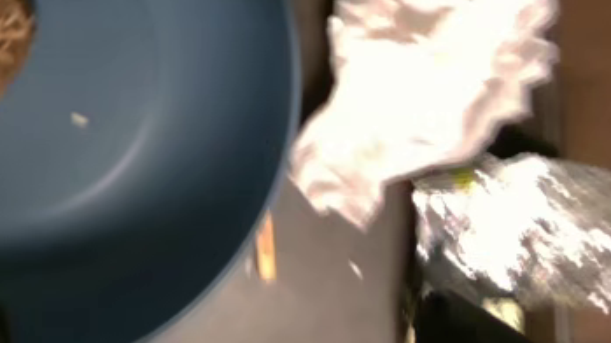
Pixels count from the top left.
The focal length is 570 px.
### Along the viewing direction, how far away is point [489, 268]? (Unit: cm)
From the lens, point [489, 268] is about 24.1 centimetres away.

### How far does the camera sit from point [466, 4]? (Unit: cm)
Seen from the camera, point [466, 4] lies at a depth of 19.3 centimetres.

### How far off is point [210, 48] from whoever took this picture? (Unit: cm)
The camera sees point [210, 48] at a depth of 18.5 centimetres.

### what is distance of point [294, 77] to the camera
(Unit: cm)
Seen from the camera, point [294, 77] lies at a depth of 16.5 centimetres.

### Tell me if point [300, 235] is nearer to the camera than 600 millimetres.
yes

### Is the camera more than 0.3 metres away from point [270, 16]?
no

